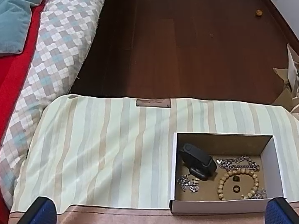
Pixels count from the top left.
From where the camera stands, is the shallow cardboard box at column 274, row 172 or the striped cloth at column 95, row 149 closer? The shallow cardboard box.
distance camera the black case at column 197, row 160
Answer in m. 0.416 m.
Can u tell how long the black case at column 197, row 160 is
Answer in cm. 7.9 cm.
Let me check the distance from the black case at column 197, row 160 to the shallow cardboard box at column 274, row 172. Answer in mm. 135 mm.
